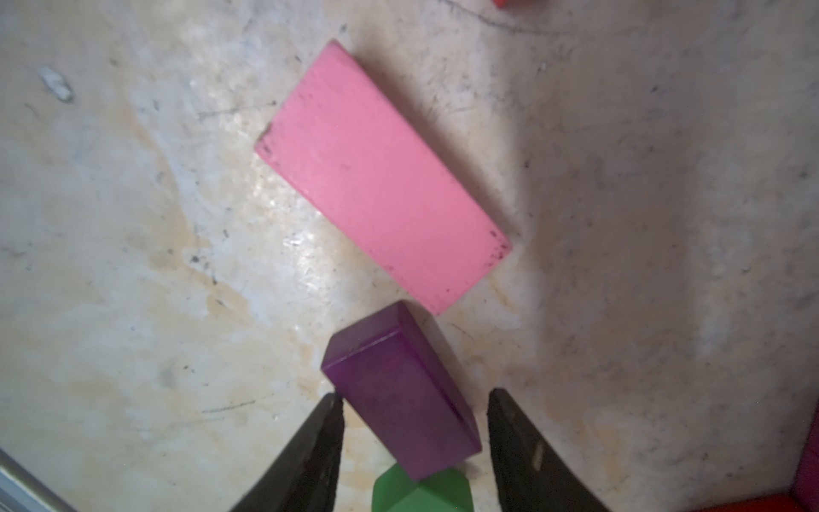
For the jaws to point directly at the purple block at 389,376, the camera frame direction is up.
